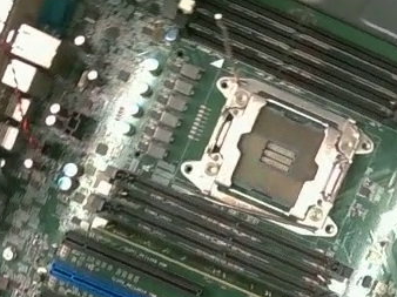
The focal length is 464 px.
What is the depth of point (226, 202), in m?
0.285
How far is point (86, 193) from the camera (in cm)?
28.6
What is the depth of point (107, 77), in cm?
28.3
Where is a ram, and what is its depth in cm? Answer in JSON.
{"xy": [211, 260], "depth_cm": 28.6}
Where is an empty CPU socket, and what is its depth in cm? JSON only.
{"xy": [268, 154], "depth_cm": 28.4}
